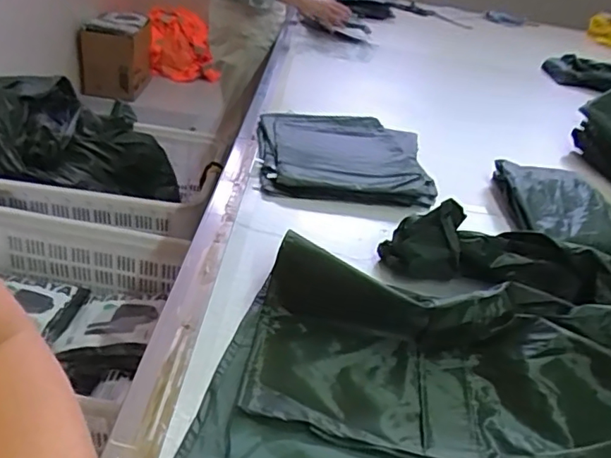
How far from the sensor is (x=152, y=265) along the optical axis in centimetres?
146.8

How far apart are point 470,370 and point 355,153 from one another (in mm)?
562

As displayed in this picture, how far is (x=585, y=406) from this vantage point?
602mm

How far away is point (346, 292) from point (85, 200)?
46.32 inches

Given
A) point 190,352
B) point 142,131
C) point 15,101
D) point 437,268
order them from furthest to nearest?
1. point 142,131
2. point 15,101
3. point 437,268
4. point 190,352

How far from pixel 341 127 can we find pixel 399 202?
0.289m

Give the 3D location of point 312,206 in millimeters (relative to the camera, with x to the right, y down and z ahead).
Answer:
(12, -37, 906)

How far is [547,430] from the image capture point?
563mm

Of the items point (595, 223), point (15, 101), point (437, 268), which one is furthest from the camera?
point (15, 101)

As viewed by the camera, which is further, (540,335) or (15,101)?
(15,101)

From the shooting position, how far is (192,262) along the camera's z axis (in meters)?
0.729

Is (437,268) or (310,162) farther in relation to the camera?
(310,162)

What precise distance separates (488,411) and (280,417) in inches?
8.91

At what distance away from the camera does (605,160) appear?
1.225 metres

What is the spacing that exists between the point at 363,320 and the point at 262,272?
15.3 cm

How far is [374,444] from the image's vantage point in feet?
1.710

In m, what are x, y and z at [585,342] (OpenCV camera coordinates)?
(0.316, 0.128, 0.617)

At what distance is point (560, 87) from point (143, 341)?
5.658 ft

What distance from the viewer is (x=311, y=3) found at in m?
1.794

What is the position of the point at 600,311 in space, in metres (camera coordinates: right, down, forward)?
(0.353, 0.098, 0.654)

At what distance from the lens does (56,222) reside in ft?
4.807

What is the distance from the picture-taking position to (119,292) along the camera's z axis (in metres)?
1.483

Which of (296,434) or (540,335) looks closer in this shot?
(296,434)
